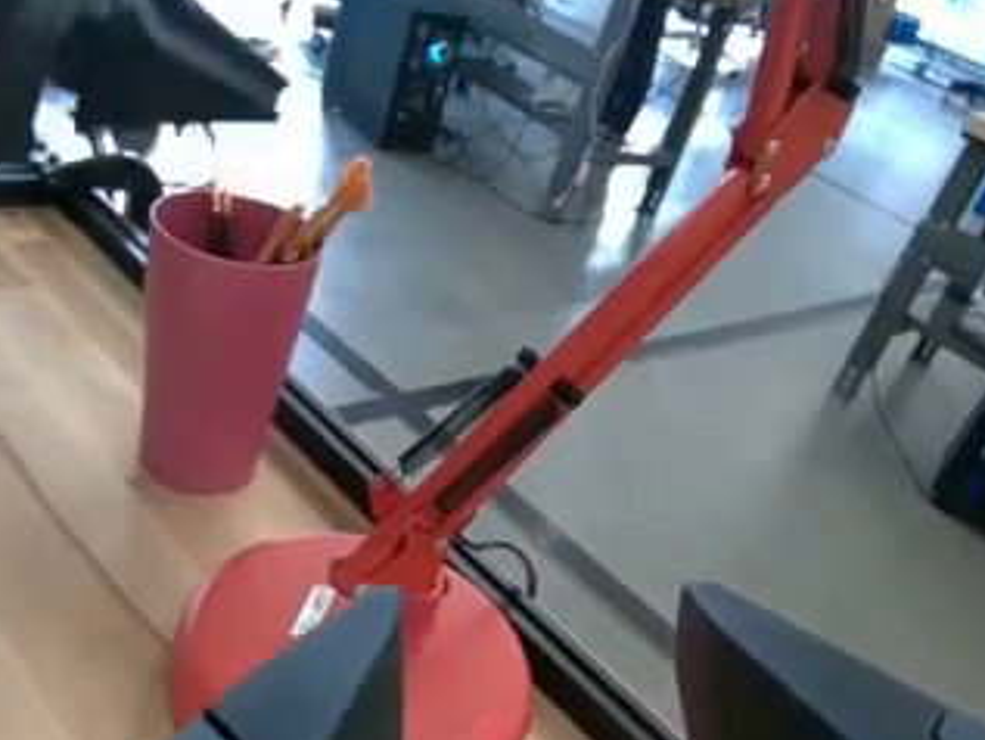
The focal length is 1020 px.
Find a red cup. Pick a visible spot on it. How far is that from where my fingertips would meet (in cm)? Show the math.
Where the fingertips would meet: pixel (565, 635), depth ≈ 10.9 cm
Red cup: pixel (228, 303), depth ≈ 43.3 cm
Ahead = object depth - fingertip depth = 43.3 - 10.9 = 32.4 cm
Right of the fingertips ≈ -11.3 cm
Down from the fingertips ≈ -8.7 cm
Straight-line distance = √(ahead² + right² + down²) = √(32.4² + (-11.3)² + (-8.7)²) = 35.4 cm
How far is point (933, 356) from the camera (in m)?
3.32
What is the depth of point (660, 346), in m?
2.88
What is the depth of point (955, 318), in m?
2.92
